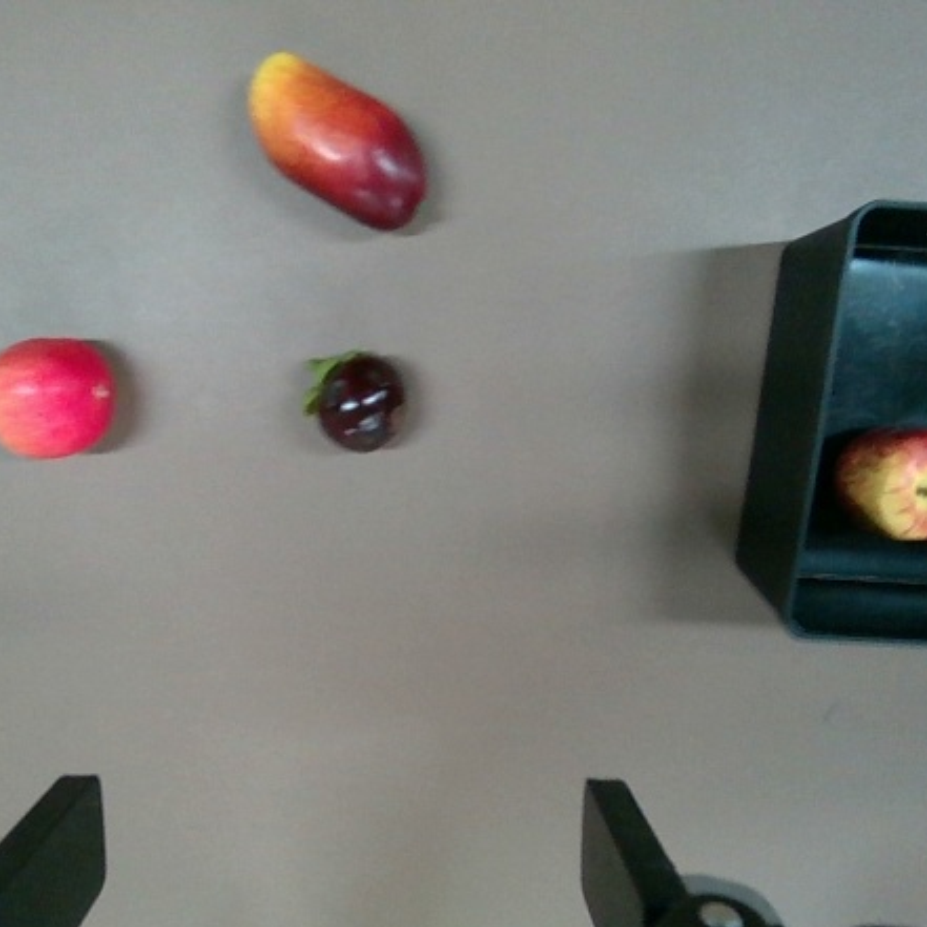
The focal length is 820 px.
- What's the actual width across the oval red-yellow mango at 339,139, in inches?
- approx. 2.5 inches
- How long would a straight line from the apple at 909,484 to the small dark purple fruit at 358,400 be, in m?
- approx. 0.335 meters
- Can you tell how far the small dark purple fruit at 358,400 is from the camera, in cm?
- approx. 49.5 centimeters
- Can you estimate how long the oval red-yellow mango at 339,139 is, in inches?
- approx. 4.6 inches
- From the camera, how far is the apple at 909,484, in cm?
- approx. 48.6 centimeters
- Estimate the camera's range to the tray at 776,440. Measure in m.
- approx. 0.506 meters
